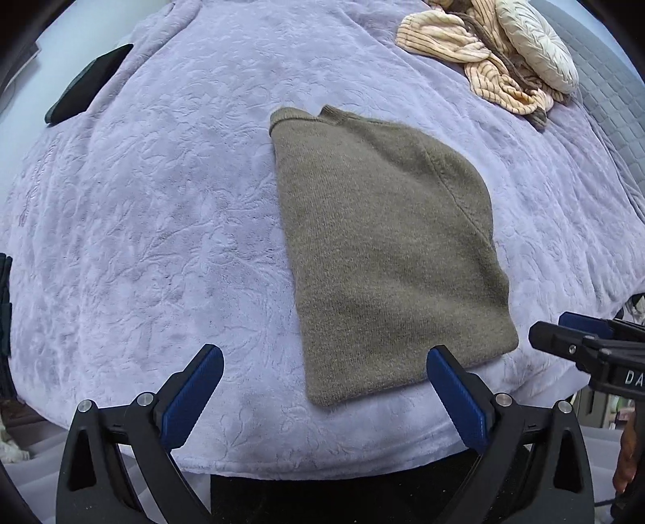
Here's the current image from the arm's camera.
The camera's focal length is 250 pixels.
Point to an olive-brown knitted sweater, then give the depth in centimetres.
(386, 250), 18.0 cm
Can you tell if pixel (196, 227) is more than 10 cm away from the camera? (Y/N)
Y
